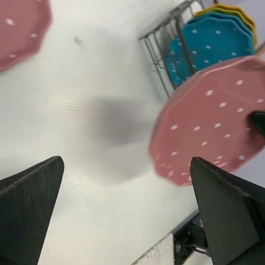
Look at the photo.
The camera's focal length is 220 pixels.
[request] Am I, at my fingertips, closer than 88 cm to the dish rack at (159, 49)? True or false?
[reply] true
